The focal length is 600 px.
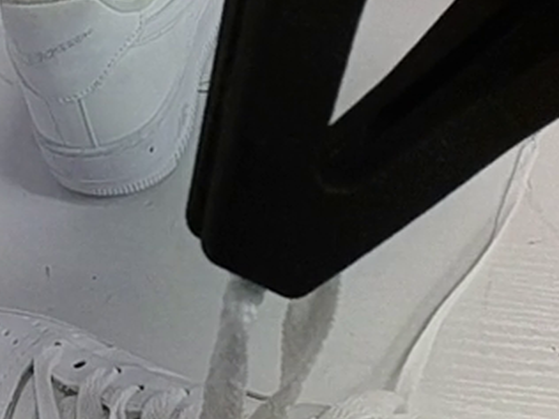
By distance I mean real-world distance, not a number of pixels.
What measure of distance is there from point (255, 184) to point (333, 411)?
9.0 cm

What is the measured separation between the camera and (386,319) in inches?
10.32

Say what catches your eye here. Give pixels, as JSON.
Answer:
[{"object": "doubled white lace", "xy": [236, 389]}]

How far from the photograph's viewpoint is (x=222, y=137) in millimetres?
62

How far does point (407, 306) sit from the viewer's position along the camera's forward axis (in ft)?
0.870

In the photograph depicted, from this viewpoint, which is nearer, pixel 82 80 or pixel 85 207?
pixel 82 80

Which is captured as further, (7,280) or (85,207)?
(85,207)

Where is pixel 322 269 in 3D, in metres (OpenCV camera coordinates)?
(0.005, 0.007, 0.071)

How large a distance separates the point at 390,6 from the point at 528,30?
0.340 meters

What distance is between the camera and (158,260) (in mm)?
279

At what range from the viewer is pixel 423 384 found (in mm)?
245

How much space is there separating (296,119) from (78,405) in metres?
0.128

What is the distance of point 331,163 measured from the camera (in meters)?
0.068

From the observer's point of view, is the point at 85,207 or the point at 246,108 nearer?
the point at 246,108

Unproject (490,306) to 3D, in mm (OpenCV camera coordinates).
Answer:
(97, 45, 264)

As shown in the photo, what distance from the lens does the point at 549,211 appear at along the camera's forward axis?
0.292 meters

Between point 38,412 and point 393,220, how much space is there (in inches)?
5.58

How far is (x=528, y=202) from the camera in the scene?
295 millimetres
